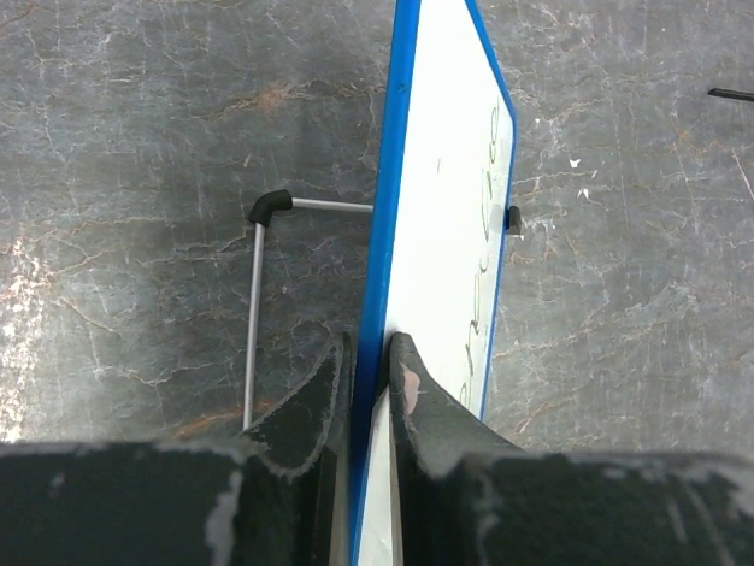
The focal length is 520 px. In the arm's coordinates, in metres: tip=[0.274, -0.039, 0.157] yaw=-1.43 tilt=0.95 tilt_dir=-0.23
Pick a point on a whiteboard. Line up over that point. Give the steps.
Whiteboard: at (449, 113)
Going straight down, the gripper lands at: (251, 310)
Gap right in the image ≈ 0.039 m
Gap up in the image ≈ 0.074 m
Image right, in the arm's axes = (cos(yaw), sin(yaw)) = (cos(-1.43), sin(-1.43)) = (0.140, -0.990)
Image up, in the arm's axes = (-sin(yaw), cos(yaw)) = (0.990, 0.140)
Move = gap right × image right + gap up × image up = 0.039 × (0.140, -0.990) + 0.074 × (0.990, 0.140) = (0.079, -0.028) m
New position = tip + move = (0.274, -0.039) + (0.079, -0.028) = (0.353, -0.067) m
Distance to move = √(0.079² + (-0.028)²) = 0.084 m
Lined up already (within 0.02 m)? 0.084 ≥ 0.02, so no
